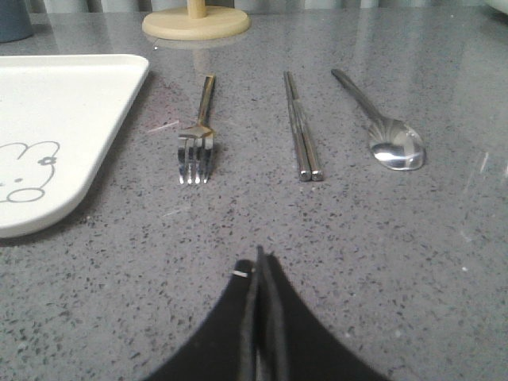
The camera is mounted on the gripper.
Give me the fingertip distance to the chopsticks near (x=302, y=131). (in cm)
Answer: 18.4
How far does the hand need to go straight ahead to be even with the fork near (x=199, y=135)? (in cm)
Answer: 16.1
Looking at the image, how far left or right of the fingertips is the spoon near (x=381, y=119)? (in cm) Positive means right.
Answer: 9.6
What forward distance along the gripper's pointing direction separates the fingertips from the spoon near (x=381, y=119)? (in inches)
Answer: 8.1
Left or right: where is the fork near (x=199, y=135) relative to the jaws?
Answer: left
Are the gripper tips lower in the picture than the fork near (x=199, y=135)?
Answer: yes
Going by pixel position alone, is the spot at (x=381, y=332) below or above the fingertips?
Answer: below
